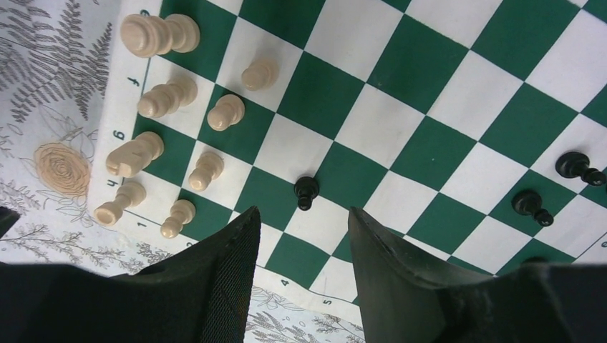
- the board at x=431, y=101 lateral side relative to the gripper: Right
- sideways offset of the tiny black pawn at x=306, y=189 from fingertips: Right by 0.1 centimeters
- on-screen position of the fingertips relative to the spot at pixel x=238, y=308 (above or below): Above
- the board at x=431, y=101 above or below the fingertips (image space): Above
